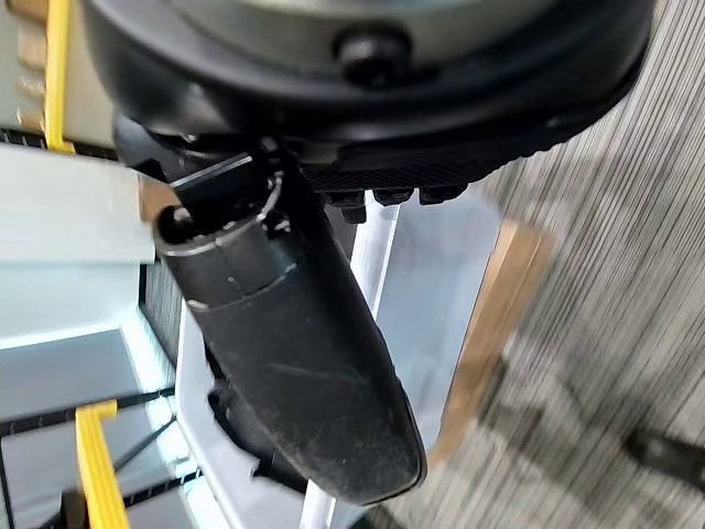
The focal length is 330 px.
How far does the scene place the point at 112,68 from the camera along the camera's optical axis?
47 mm

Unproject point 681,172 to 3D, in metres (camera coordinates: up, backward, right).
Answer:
(0.140, -0.458, 0.453)

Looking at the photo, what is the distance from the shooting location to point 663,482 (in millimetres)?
474

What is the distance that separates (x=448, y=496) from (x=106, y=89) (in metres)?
0.880

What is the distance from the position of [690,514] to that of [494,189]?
57.3cm

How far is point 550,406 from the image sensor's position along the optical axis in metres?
0.578

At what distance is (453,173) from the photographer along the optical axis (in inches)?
2.81

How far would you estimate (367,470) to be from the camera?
0.267ft

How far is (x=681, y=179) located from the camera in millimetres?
458

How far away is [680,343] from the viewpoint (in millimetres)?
462

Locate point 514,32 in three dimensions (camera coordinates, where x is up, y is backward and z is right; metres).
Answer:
(0.031, -0.043, 0.021)

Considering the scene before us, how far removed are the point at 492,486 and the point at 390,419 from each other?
28.90 inches

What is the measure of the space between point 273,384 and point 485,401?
692 millimetres

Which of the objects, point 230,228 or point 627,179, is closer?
point 230,228

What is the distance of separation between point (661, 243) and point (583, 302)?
130 millimetres

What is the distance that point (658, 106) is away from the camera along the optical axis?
18.71 inches

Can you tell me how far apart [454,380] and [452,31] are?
57.3cm

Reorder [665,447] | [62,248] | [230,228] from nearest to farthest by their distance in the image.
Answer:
[230,228] → [665,447] → [62,248]

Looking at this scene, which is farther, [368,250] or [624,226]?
[624,226]

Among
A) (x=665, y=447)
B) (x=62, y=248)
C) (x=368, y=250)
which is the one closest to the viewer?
(x=368, y=250)

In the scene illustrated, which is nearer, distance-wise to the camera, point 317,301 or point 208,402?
point 317,301

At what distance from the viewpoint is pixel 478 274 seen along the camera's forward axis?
1.611 ft

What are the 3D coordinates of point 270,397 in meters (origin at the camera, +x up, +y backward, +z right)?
(-0.026, -0.070, -0.017)
